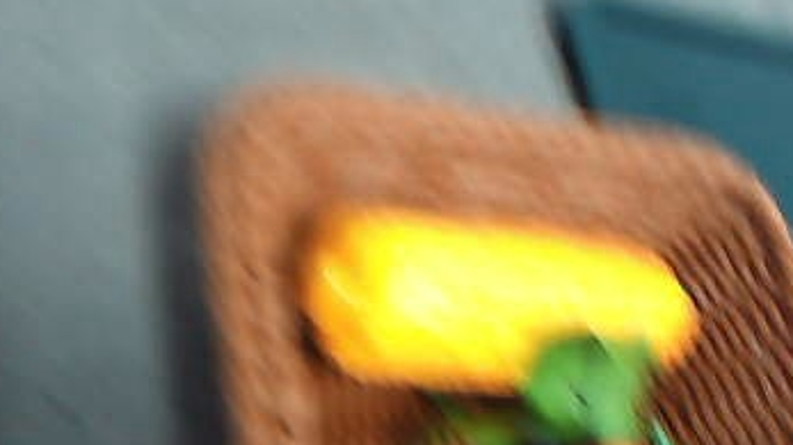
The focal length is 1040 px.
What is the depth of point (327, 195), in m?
0.28
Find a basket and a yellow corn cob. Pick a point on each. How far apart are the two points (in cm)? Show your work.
Basket: at (764, 407), depth: about 33.2 cm
Yellow corn cob: at (423, 300), depth: about 26.2 cm
Offset across the image: about 11.0 cm
Depth offset = 33.2 - 26.2 = 7.0 cm
Total distance = sqrt(offset across the image^2 + depth offset^2) = sqrt(11.0^2 + 7.0^2) = 13.0 cm
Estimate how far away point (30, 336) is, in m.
0.27
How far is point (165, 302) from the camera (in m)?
0.29
